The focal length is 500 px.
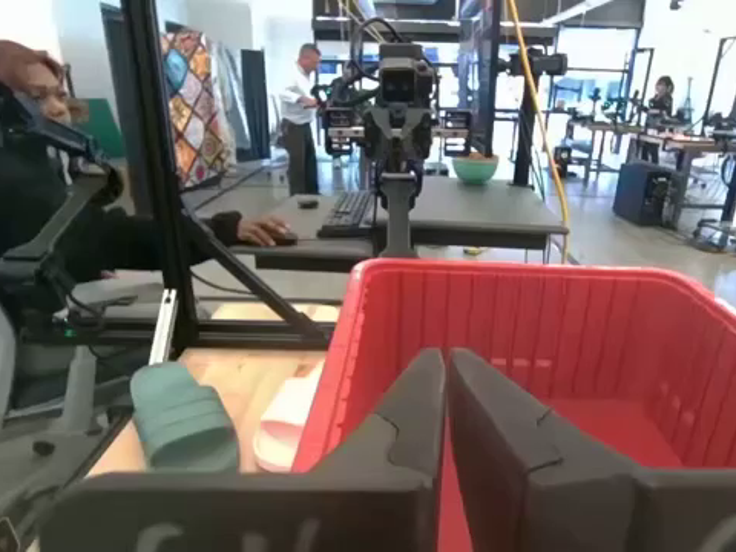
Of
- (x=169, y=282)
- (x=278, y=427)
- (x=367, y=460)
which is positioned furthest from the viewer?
(x=169, y=282)

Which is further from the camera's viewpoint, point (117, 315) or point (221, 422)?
point (117, 315)

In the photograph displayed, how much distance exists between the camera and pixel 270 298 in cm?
81.8

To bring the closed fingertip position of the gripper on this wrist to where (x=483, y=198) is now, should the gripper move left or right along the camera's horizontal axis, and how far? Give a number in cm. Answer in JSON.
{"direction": "right", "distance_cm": 28.5}

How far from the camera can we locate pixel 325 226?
3.946 ft

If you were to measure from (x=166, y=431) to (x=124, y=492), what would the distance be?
59.5cm

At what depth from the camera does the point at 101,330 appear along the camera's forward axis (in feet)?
2.895

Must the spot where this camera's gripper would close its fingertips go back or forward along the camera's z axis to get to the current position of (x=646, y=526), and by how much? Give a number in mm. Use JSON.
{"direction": "back", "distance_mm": 72}

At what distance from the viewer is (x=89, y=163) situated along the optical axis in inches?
37.43

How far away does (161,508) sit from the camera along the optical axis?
36 mm

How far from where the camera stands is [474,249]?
1.131 metres

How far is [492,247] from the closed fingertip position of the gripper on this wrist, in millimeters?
999

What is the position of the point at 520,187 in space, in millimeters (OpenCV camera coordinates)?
(441, -255, 1409)

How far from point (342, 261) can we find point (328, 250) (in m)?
0.039

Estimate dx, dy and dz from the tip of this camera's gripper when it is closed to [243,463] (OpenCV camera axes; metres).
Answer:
(-0.165, 0.203, 0.490)

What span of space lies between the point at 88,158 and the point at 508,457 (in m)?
1.056

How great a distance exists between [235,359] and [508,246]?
596mm

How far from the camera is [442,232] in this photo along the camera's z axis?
1071 millimetres

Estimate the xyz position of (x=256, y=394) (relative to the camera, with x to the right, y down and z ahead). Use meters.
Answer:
(-0.158, 0.170, 0.724)

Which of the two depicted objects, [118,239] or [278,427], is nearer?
[278,427]

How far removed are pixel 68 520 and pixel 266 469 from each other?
0.589m

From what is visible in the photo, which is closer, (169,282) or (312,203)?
(169,282)

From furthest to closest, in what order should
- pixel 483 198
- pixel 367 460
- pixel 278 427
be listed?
pixel 483 198 > pixel 278 427 > pixel 367 460

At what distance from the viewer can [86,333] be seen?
0.879 metres

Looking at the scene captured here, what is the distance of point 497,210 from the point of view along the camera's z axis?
115.8 centimetres

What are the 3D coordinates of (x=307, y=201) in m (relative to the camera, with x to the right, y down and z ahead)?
(-0.179, -0.223, 1.515)

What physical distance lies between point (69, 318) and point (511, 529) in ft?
3.258
